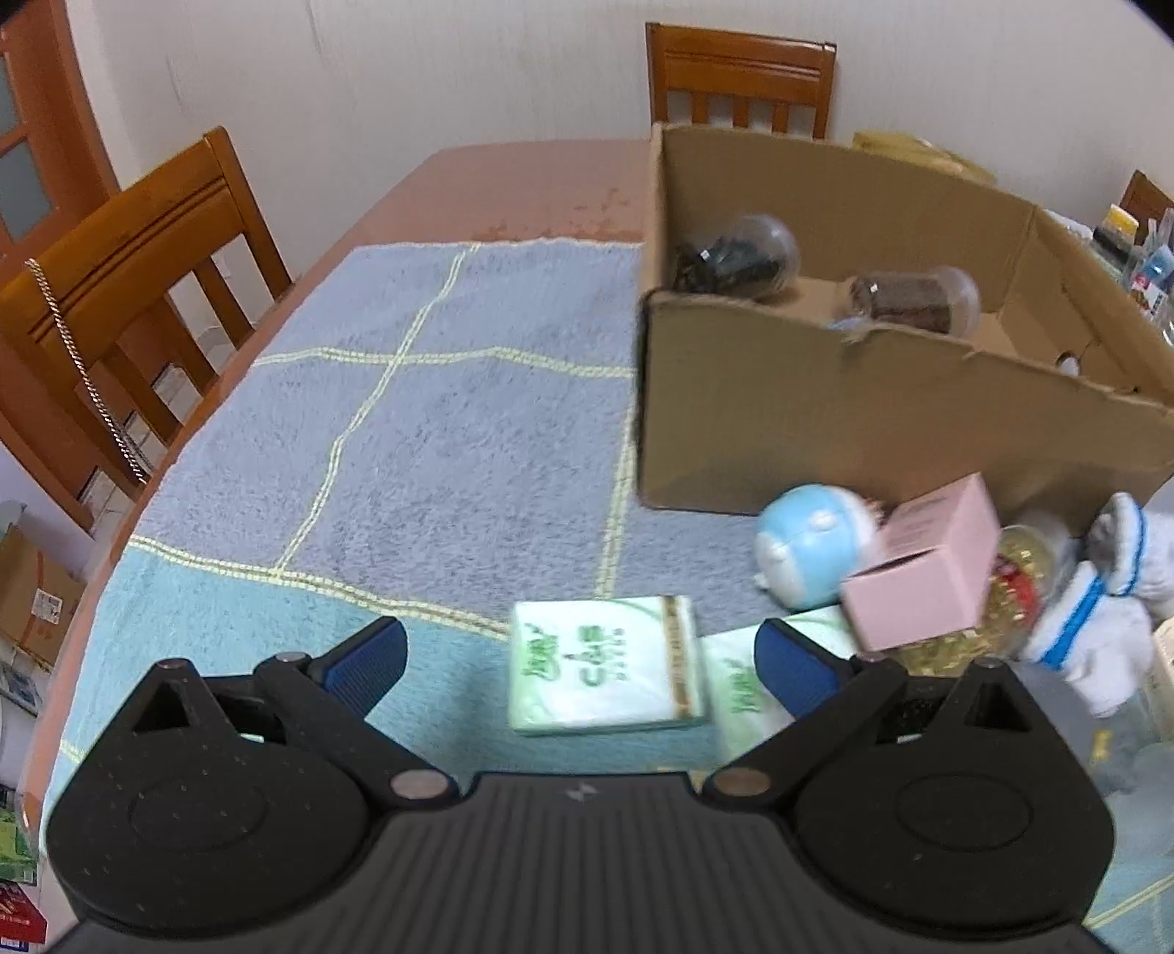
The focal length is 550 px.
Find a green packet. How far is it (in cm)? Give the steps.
Position in the image: (588, 664)
Edge pixels: (510, 669), (699, 661)
Size in the image = √((699 − 510)² + (669 − 661)²) = 189 px
Actual size ≈ 6.3 cm
Distance from the camera = focal length × actual size / size in the image = 550 × 6.3 / 189 = 18.3 cm
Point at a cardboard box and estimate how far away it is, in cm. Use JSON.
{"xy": [760, 402], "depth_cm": 17.4}
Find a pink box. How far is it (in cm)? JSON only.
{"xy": [923, 581], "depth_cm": 13.4}
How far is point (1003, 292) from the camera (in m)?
0.31
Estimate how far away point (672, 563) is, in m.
0.22
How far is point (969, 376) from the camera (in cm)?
14.3
